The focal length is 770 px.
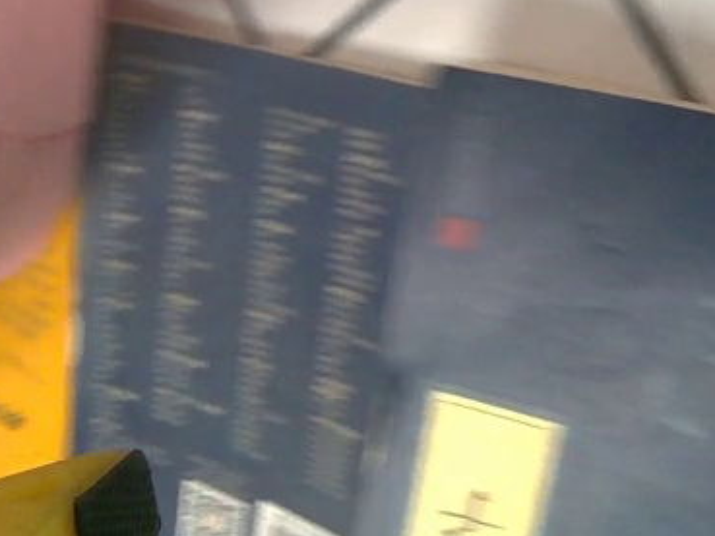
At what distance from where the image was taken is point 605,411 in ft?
0.568

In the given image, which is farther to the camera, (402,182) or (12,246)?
(12,246)

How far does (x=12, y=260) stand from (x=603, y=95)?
0.722 ft

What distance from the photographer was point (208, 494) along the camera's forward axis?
279mm

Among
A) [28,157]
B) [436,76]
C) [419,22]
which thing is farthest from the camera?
[28,157]

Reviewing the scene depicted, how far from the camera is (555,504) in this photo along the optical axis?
184 mm

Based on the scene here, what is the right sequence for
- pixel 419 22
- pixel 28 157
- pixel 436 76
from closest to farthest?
1. pixel 436 76
2. pixel 419 22
3. pixel 28 157

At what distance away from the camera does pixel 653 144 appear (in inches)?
6.02

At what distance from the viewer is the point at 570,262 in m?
0.167

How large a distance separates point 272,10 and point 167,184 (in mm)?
67

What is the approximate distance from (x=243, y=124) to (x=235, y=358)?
76 millimetres

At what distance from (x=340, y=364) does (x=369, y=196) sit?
0.053 metres

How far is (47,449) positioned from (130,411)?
2.18 inches

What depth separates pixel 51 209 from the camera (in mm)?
271

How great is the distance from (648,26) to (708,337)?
7.4 cm

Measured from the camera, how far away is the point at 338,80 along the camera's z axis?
8.43 inches

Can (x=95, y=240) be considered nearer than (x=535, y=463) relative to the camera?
No

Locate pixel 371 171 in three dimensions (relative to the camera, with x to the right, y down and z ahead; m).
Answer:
(0.004, -0.027, 0.214)

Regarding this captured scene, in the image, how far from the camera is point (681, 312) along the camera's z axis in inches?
6.33

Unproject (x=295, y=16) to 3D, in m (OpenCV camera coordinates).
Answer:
(-0.018, -0.075, 0.227)

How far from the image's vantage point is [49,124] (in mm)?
237

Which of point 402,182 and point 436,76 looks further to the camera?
point 402,182

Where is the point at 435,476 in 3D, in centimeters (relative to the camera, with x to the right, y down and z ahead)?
(2.0, 5.2, 19.6)
